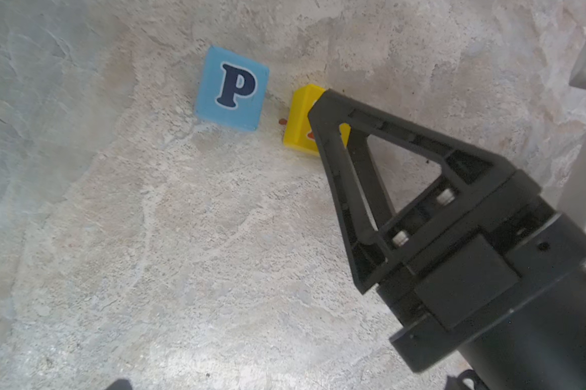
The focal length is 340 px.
* **the block seen at (235, 77) left-right relation to gripper:** left
* **fingers to the block seen at (235, 77) forward along the gripper's pointing direction (cm):** 10
* **EE-frame vertical error the block seen at (235, 77) (cm; use signs: + is up):** +6
